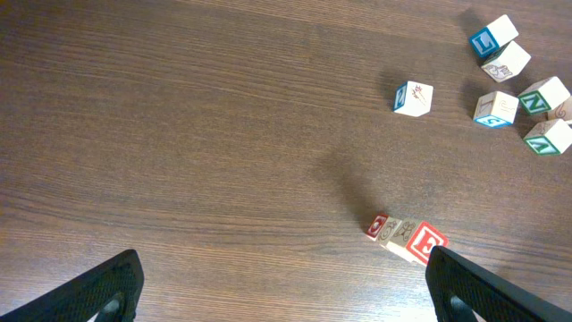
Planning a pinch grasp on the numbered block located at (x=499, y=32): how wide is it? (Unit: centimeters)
Around 3.0 cm
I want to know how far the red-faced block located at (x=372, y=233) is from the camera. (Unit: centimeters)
Around 32.1 cm
